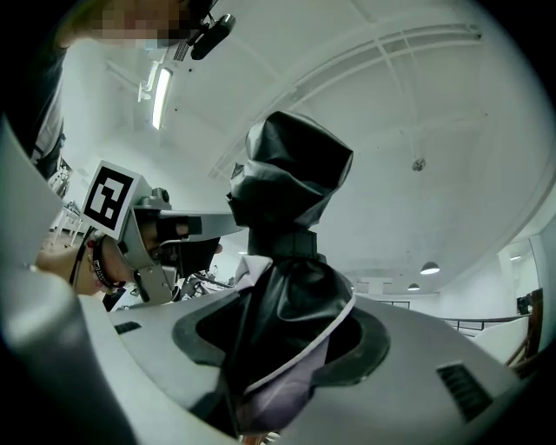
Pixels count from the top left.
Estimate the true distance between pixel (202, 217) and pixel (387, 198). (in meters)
3.33m.
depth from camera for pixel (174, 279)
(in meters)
0.12m.
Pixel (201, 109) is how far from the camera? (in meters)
1.73m.
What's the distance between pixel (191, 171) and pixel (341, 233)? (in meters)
4.79m.
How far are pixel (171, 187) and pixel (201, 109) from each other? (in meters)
2.23m.
